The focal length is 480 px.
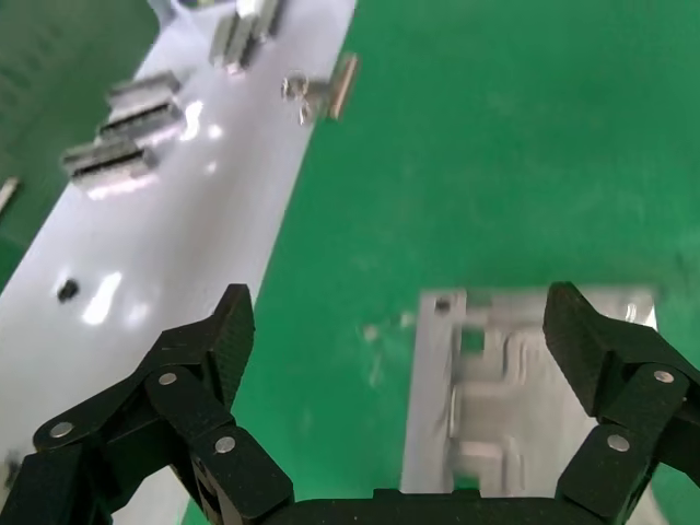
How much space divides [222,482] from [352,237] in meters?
0.24

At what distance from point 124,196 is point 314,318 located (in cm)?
41.8

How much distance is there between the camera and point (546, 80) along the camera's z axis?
1.087ft

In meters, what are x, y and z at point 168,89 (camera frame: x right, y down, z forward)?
(-0.251, -0.241, 0.670)

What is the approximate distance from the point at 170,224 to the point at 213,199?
0.192 feet

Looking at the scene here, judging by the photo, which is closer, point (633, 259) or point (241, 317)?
point (241, 317)

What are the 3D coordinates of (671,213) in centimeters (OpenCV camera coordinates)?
(17.3, -2.6, 24.9)

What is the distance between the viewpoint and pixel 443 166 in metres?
0.32

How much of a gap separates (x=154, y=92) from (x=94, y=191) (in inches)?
6.47

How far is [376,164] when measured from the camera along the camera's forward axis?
0.34 m

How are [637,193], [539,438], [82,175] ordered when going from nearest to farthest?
[539,438]
[637,193]
[82,175]

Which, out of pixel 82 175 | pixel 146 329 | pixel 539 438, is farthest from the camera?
pixel 82 175

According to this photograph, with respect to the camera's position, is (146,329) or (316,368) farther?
(146,329)

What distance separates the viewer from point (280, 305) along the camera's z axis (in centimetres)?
30.8

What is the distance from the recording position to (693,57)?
297 millimetres

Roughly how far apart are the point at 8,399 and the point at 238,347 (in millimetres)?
534

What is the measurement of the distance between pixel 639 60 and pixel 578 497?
13.14 inches

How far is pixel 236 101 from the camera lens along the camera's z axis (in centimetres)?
61.8

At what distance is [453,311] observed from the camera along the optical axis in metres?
0.26

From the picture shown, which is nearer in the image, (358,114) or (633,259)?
(633,259)

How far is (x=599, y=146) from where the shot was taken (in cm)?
28.7

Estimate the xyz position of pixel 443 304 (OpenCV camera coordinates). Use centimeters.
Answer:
(5.3, 2.4, 26.8)

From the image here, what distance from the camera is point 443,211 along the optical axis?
302 millimetres
